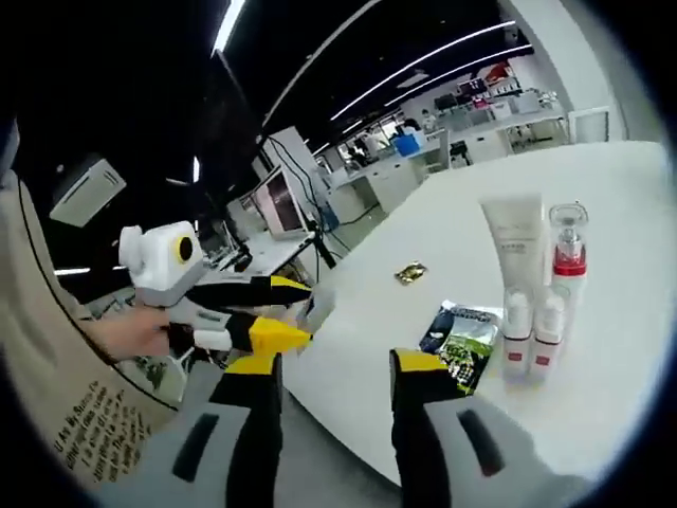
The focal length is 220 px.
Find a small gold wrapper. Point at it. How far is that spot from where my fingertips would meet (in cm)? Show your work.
Where the fingertips would meet: at (354, 345), depth ≈ 12.8 cm
Small gold wrapper: at (409, 272), depth ≈ 47.9 cm
Forward = object depth - fingertip depth = 47.9 - 12.8 = 35.1 cm
Right of the fingertips ≈ 15.4 cm
Down from the fingertips ≈ -1.4 cm
Straight-line distance = √(forward² + right² + down²) = √(35.1² + 15.4² + (-1.4)²) = 38.4 cm
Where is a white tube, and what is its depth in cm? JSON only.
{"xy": [513, 249], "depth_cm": 15.4}
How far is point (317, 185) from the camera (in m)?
3.91
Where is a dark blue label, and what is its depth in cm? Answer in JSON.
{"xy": [434, 340], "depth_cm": 28.7}
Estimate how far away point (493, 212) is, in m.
0.16
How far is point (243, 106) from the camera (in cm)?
43.9
